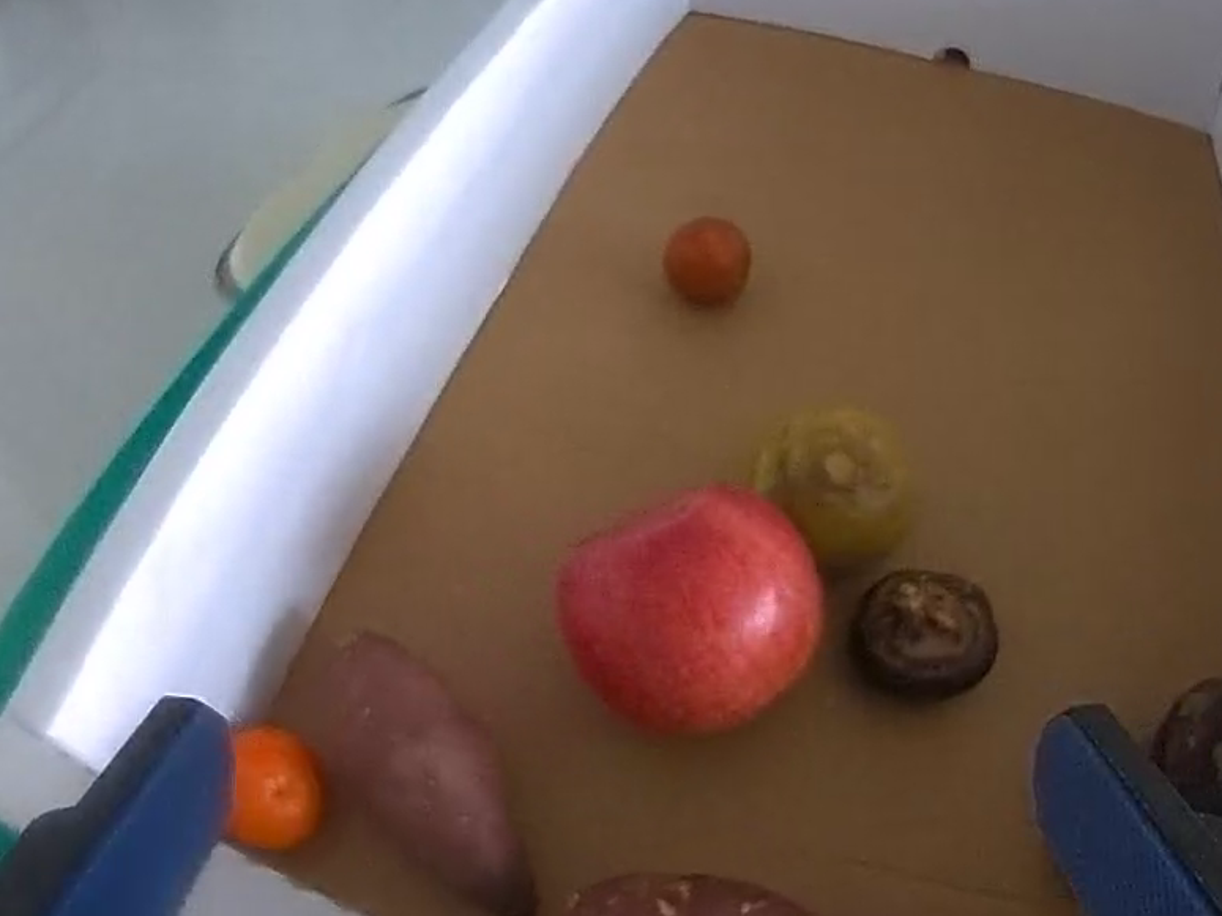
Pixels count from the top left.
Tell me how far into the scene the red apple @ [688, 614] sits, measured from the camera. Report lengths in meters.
About 0.225 meters.
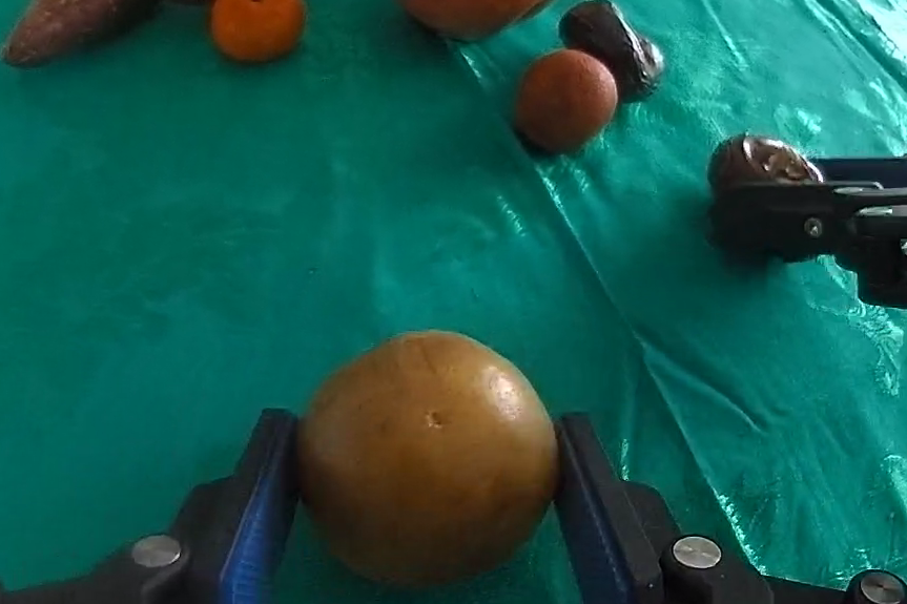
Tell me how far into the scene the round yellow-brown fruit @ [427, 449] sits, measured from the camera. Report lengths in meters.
About 0.099 meters.
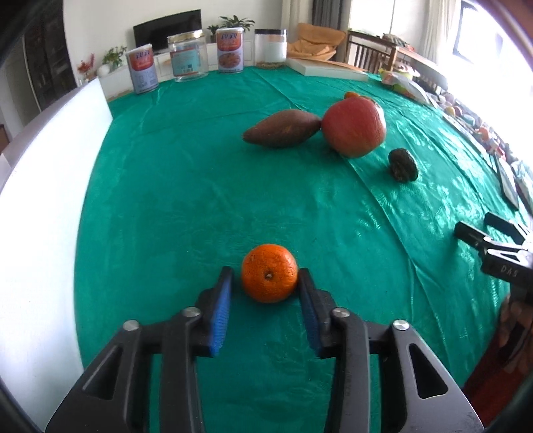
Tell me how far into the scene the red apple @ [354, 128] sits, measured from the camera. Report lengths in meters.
About 0.162 meters.
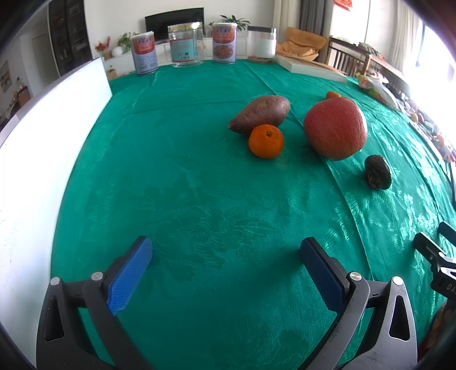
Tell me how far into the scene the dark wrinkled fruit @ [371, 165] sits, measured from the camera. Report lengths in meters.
About 0.136 meters.
